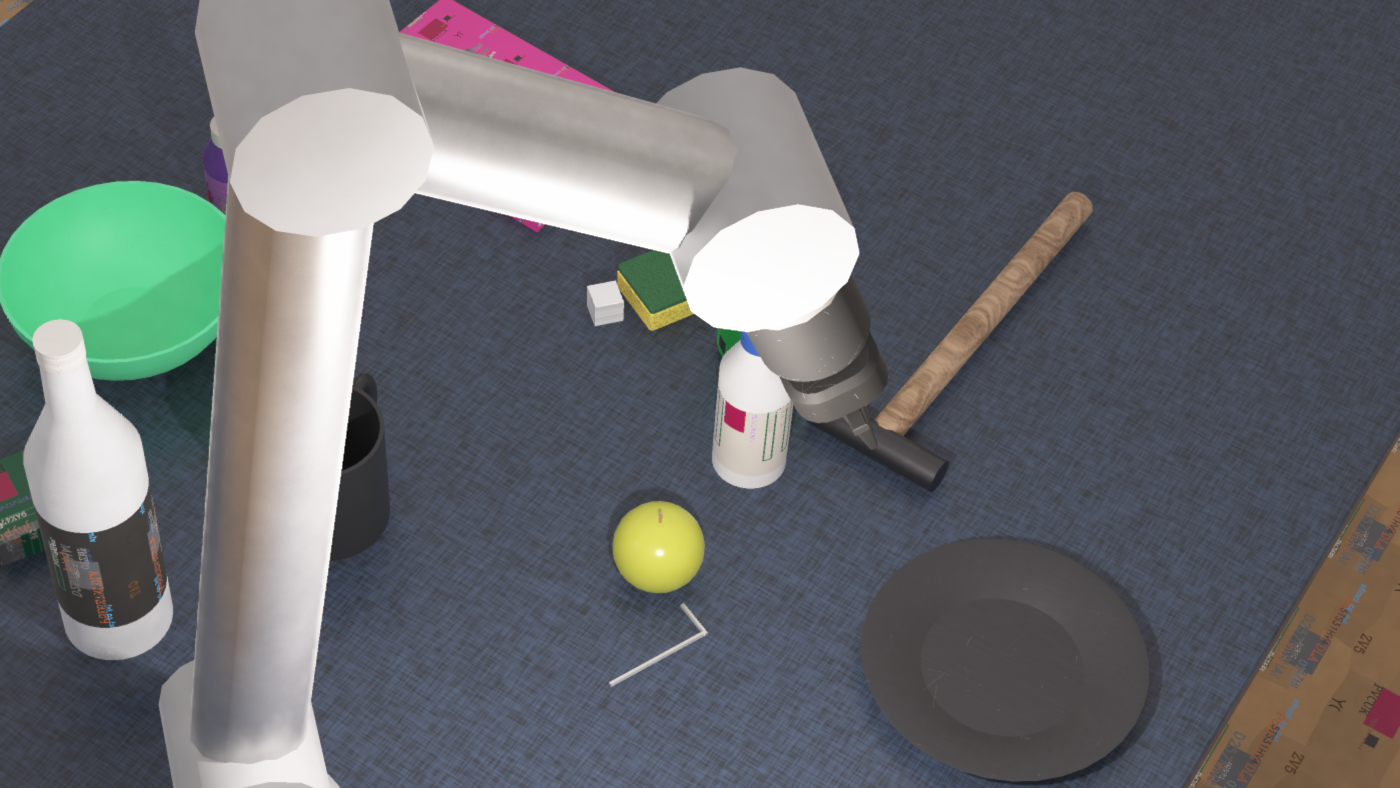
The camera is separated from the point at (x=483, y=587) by 184 centimeters.
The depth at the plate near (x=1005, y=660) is 182 centimeters.
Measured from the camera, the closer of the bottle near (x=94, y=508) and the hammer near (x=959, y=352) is the bottle.
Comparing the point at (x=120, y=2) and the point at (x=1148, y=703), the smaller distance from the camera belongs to the point at (x=1148, y=703).
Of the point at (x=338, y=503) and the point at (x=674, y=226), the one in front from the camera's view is the point at (x=674, y=226).
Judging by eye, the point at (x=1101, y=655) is 182 centimeters from the camera.
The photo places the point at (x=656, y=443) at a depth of 193 centimeters.
